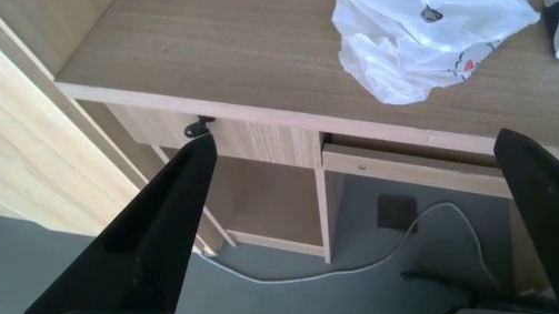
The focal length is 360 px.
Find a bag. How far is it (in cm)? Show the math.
Pixel: (429, 9)
Edges: (338, 28), (520, 28)
Size in pixels = 520 - 338 = 182 px
Real size ≈ 17.7 cm
Depth = focal length · real size / size in pixels = 360 · 17.7 / 182 = 35.0 cm
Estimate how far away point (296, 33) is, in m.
0.458
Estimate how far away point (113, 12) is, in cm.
48.5
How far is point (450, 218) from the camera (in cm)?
106.6
